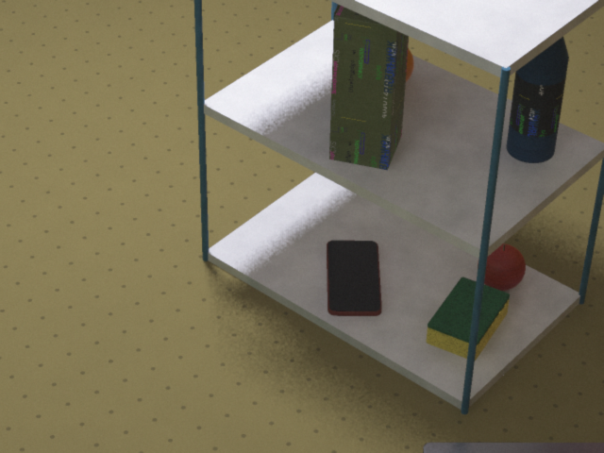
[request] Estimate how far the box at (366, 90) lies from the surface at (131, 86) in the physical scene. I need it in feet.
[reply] about 2.5 ft
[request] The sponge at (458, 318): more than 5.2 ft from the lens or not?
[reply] yes
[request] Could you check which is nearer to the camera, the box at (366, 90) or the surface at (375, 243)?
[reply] the box at (366, 90)
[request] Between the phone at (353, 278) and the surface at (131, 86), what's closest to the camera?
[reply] the phone at (353, 278)
